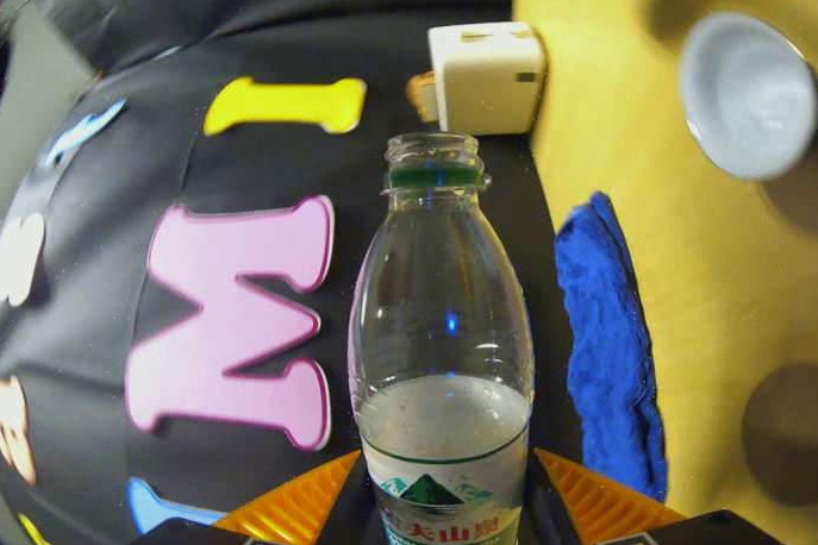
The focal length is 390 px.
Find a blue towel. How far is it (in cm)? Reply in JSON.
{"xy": [612, 387], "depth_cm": 31.2}
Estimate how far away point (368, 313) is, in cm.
10.6
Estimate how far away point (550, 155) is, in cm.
51.0
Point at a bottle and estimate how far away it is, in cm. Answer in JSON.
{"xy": [438, 354], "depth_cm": 10.1}
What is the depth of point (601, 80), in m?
0.319
